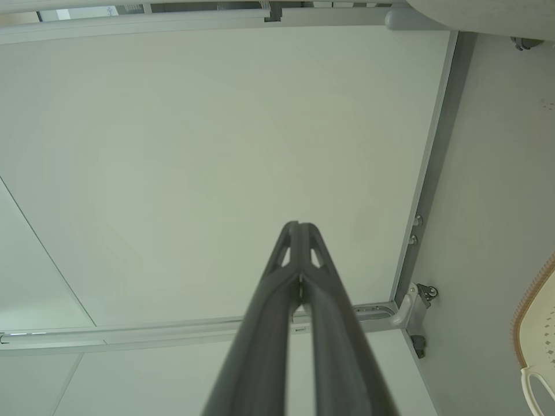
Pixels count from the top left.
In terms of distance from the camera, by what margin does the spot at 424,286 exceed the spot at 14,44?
Relative to the camera, the spot at 424,286 is deeper than the spot at 14,44 by 27.9 centimetres.
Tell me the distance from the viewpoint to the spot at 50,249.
In this image, the depth of the spot at 50,249 is roughly 96.7 centimetres.
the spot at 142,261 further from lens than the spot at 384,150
yes
